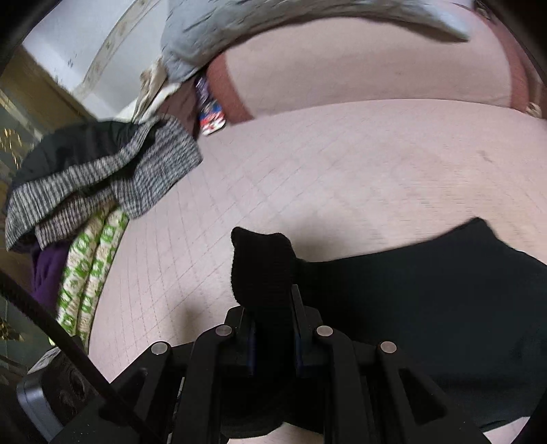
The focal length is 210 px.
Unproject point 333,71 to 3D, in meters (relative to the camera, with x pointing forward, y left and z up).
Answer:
(0.295, -0.118, 0.310)

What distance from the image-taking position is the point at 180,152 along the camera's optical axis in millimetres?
422

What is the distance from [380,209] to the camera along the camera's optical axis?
8.12 inches

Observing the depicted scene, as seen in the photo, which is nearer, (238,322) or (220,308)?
(238,322)

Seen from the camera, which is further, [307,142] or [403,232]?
[307,142]

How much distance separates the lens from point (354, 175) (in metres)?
0.24

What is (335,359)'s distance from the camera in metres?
0.06

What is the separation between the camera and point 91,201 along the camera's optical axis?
33.6 cm

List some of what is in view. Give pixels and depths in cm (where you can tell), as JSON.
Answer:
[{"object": "bed", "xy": [307, 170], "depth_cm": 27.6}, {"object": "grey cloth", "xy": [256, 30]}, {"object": "grey knit garment", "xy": [113, 178], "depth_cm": 38.6}, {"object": "pants", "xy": [263, 263]}, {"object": "headboard cushion", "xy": [376, 75], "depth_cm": 26.9}, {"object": "green-patterned cloth", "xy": [95, 267], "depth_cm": 37.1}]

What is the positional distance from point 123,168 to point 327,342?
54.3cm

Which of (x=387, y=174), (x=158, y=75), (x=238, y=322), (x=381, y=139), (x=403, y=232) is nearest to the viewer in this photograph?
(x=238, y=322)

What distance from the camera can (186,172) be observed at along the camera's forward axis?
412mm

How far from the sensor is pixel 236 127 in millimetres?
433

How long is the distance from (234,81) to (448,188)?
0.45m

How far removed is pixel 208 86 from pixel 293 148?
0.32m

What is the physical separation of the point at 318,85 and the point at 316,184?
9.59 inches

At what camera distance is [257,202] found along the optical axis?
289 mm

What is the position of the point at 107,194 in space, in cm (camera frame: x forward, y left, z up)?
(37.8, 38.2, 9.8)
